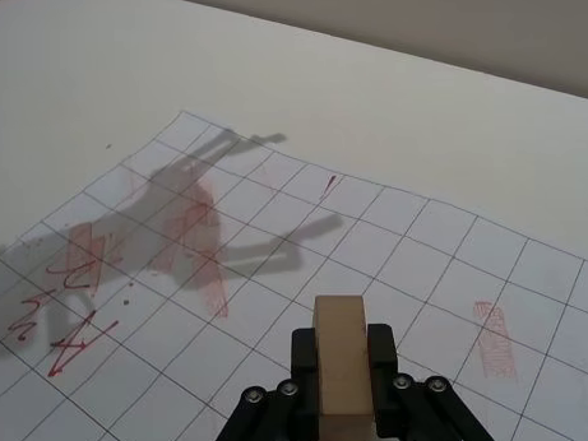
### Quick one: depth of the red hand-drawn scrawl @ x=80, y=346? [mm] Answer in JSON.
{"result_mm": 234}

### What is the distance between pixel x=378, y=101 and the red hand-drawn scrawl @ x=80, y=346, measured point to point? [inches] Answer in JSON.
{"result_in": 8.6}

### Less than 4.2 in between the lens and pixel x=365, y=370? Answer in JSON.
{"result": false}

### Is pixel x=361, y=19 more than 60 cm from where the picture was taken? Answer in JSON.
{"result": false}

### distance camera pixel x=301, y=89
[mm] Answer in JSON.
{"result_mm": 340}

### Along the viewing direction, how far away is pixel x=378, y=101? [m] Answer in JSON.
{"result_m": 0.320}

